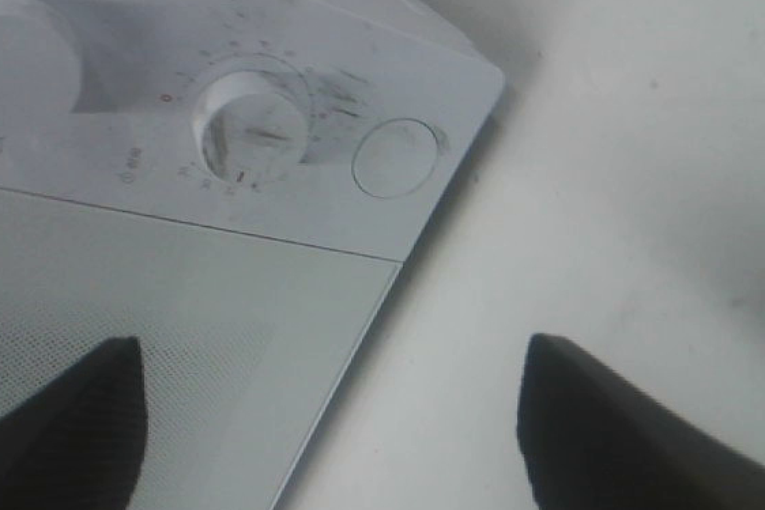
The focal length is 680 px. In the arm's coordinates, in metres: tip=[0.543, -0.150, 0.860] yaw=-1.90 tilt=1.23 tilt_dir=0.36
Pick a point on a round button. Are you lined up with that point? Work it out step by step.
Round button: at (398, 157)
Going straight down, the gripper lands at: (737, 433)
Gap right in the picture ≈ -0.077 m
Gap up in the picture ≈ 0.109 m
Picture right, in the arm's axes = (cos(yaw), sin(yaw)) = (cos(-1.90), sin(-1.90)) = (-0.323, -0.946)
Picture up, in the arm's axes = (-sin(yaw), cos(yaw)) = (0.946, -0.323)
Move = gap right × picture right + gap up × picture up = -0.077 × (-0.323, -0.946) + 0.109 × (0.946, -0.323) = (0.128, 0.038) m
Goal = tip + move = (0.543, -0.150) + (0.128, 0.038) = (0.671, -0.112) m
Length of the move = √(0.128² + 0.038²) = 0.134 m
Lined up (within 0.02 m)? 0.134 ≥ 0.02, so no
